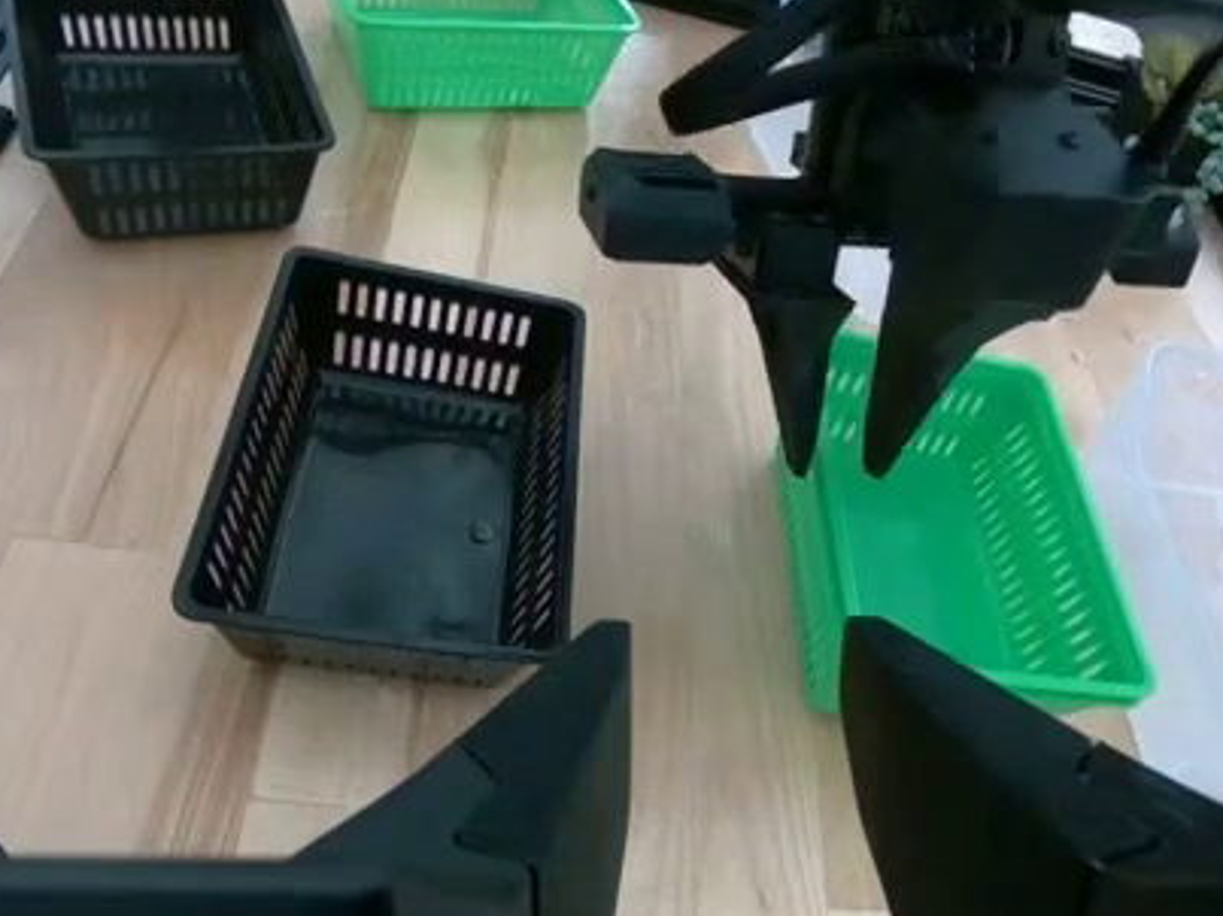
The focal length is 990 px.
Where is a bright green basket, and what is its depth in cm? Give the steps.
Location: (456, 40)
Edges: (338, 22), (635, 22)
Size in pixels = 635 - 338 = 297 px
Physical size ≈ 14.7 cm
Depth = focal length × physical size / size in pixels = 990 × 14.7 / 297 = 49.0 cm
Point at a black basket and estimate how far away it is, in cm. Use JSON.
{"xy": [171, 107], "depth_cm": 45.7}
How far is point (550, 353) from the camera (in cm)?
38.2
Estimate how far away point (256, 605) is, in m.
0.324
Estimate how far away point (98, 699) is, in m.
0.297
